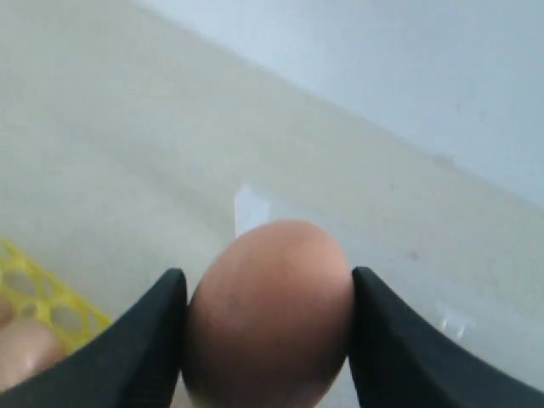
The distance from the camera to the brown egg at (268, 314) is 9 centimetres.
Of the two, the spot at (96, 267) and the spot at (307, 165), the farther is the spot at (307, 165).
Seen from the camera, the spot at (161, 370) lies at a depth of 9 centimetres.
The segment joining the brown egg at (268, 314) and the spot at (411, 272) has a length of 29 centimetres.
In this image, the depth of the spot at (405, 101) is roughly 42 centimetres.
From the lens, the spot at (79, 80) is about 47 centimetres away.
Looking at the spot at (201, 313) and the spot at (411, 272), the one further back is the spot at (411, 272).
